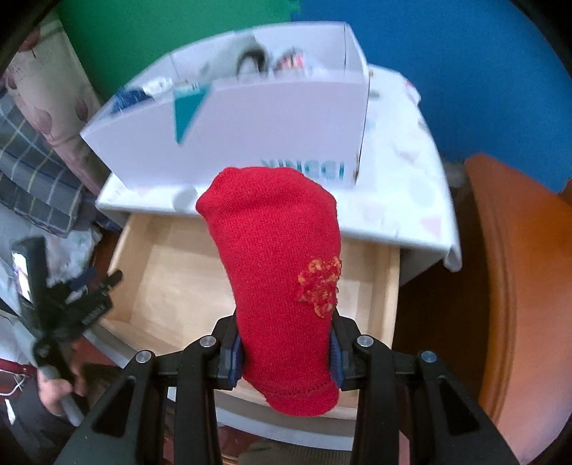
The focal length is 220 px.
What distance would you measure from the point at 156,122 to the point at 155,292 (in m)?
0.297

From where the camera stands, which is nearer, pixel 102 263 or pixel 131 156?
pixel 131 156

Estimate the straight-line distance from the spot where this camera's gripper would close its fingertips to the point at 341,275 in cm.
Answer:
20.1

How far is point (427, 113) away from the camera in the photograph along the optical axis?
0.392 m

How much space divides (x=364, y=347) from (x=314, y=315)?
0.079 feet

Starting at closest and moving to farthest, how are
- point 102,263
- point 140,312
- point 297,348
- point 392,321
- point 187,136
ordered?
point 297,348 < point 187,136 < point 392,321 < point 140,312 < point 102,263

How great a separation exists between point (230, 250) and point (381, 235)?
0.151 metres

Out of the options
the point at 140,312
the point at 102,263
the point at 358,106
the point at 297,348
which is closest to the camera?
the point at 297,348

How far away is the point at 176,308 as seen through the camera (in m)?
0.323

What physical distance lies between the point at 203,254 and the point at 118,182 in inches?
7.72

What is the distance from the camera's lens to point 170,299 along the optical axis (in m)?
0.331

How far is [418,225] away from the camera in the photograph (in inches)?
7.25

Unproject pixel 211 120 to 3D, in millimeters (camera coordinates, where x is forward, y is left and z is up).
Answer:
(145, 56, 93)

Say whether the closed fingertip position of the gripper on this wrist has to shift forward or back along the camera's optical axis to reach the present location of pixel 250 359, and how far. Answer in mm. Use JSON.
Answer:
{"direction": "back", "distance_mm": 44}

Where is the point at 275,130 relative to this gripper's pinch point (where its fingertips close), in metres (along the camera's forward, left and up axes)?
(0.020, 0.008, 0.120)

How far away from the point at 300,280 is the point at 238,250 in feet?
0.079

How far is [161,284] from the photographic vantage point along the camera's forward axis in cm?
34.3

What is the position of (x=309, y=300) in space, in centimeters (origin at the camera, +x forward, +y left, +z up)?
(7.9, -0.9, -2.1)

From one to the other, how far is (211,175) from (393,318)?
255 millimetres

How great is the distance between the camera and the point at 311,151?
0.165 m

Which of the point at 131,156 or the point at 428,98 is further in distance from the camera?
the point at 428,98

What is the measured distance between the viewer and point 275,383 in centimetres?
8.6

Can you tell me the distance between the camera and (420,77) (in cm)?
31.4

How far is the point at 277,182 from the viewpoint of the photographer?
78mm

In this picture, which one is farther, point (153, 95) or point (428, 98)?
point (428, 98)

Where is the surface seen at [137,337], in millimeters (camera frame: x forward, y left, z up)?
(252, 218, -141)

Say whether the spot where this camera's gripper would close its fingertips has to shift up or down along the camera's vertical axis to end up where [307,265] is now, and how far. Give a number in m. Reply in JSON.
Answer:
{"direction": "up", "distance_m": 0.028}
